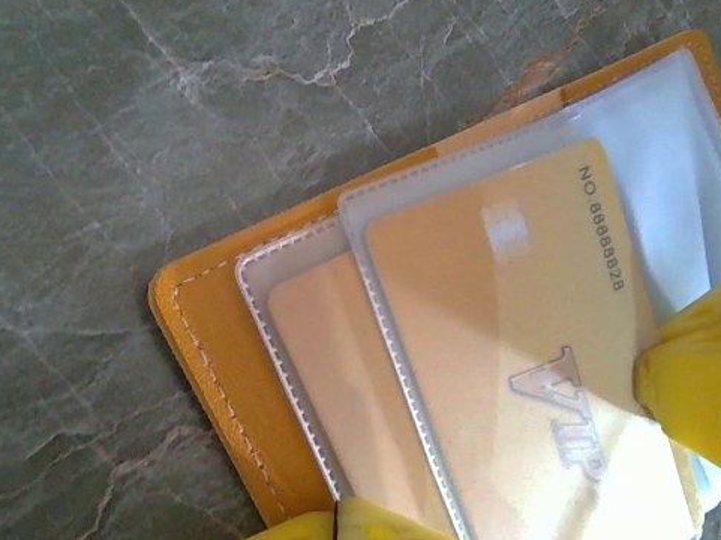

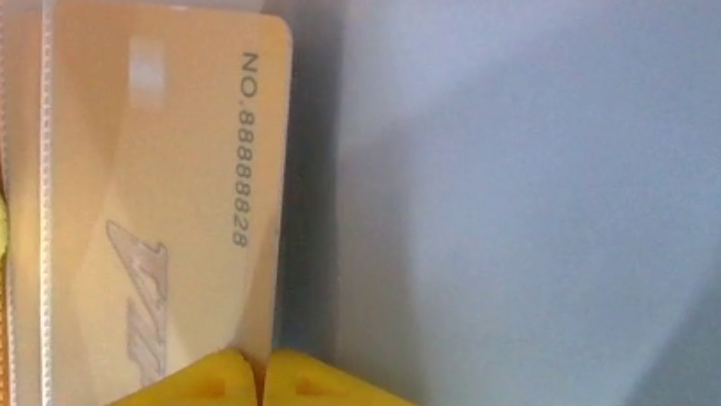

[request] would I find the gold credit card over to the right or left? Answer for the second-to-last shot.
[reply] Right
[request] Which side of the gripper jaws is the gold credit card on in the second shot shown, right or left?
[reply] Left
